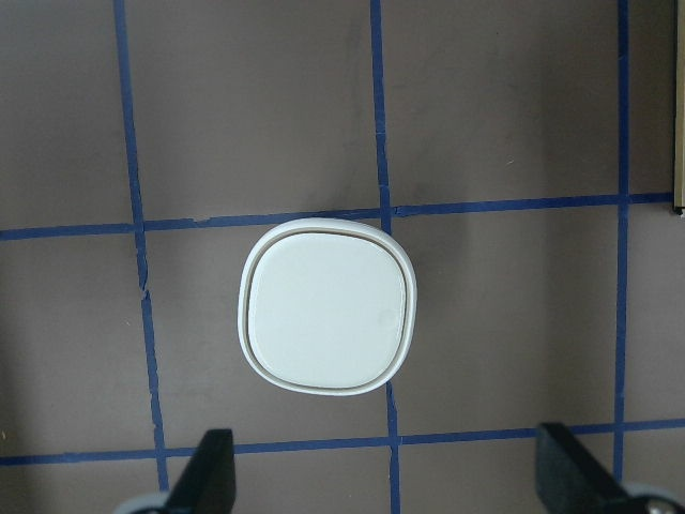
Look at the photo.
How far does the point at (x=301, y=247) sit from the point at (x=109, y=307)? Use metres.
0.259 meters.

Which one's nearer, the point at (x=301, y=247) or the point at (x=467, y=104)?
The point at (x=301, y=247).

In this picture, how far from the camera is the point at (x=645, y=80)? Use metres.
0.479 meters.

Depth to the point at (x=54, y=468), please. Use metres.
0.531 meters.

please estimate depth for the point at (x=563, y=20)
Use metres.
0.471 meters.

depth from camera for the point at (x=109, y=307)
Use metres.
0.506 meters.

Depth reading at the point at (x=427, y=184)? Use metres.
0.492 meters.

